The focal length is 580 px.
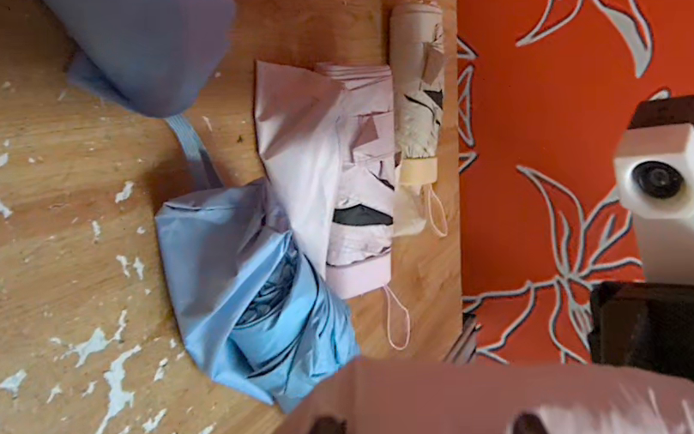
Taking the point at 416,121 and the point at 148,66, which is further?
the point at 416,121

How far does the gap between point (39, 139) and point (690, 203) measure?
10.18 inches

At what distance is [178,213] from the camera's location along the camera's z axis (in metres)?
0.287

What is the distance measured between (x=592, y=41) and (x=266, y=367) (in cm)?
60.6

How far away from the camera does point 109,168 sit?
0.272 meters

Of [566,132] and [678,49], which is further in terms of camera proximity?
[566,132]

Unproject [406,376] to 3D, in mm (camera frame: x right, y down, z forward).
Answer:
(11, 24, 100)

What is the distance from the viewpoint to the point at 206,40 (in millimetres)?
256

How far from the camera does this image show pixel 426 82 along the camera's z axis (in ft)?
1.677

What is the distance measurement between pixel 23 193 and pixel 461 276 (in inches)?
27.63

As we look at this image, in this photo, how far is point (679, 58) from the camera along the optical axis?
670 millimetres

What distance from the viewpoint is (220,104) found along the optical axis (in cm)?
33.1

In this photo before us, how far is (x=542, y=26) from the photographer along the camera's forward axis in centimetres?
74.3

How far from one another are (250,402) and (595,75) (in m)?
0.590

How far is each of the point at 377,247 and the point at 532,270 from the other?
1.488 feet

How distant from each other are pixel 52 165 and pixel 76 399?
93 millimetres

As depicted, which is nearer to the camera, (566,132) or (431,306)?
(431,306)

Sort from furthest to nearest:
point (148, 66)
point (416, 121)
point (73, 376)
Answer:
point (416, 121) → point (73, 376) → point (148, 66)

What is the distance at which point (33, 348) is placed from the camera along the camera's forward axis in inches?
9.95

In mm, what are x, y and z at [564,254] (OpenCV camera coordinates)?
(308, 46, 790)

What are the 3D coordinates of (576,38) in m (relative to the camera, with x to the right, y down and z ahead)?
(0.315, -0.227, 0.725)

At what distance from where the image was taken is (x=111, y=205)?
0.276 metres

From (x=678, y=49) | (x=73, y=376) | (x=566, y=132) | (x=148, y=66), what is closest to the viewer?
(x=148, y=66)
